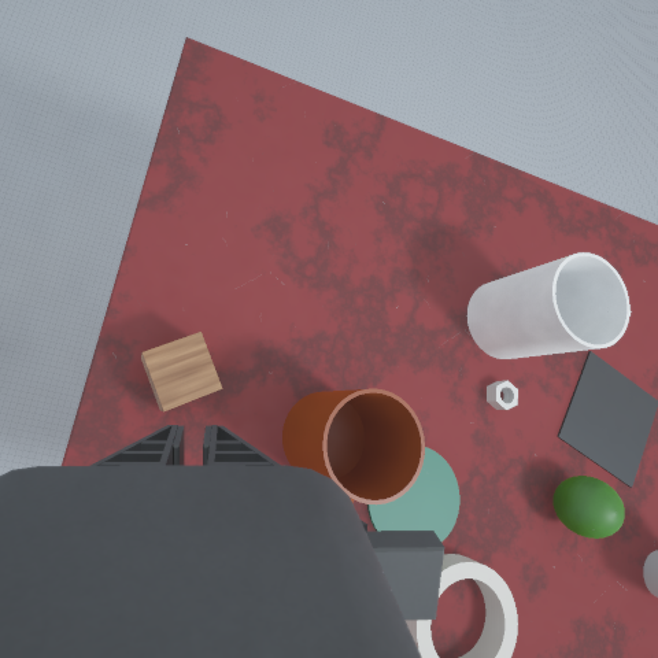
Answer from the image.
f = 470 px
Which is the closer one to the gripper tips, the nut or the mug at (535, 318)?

The mug

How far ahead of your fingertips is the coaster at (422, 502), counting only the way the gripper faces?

Roughly 25.3 centimetres

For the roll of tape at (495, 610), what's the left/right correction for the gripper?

Right 24.8 centimetres

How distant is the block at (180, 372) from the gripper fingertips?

Roughly 21.7 centimetres

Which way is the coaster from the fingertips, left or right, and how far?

Right 18.6 centimetres

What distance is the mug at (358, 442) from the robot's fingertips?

Roughly 31.5 centimetres

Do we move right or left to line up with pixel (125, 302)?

Left

